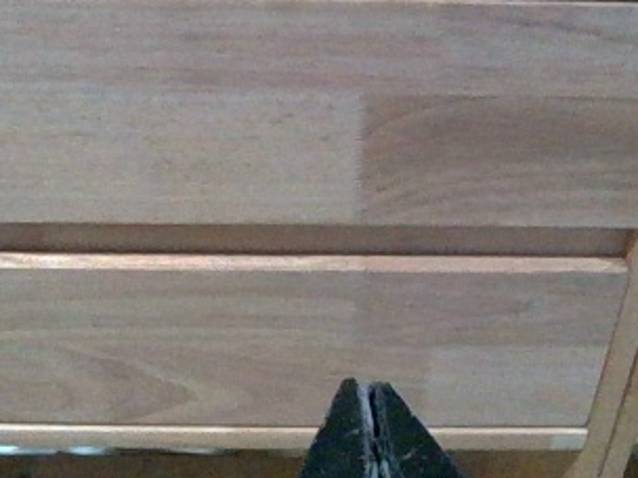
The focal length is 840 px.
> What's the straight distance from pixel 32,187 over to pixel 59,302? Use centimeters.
Approximately 8 centimeters
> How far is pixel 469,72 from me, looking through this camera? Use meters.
Approximately 0.42 meters
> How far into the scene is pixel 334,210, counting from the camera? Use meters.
Approximately 0.47 meters
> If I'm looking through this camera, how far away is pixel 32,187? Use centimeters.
Approximately 45 centimeters
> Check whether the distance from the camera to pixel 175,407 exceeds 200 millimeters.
Yes
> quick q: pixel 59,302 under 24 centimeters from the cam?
No
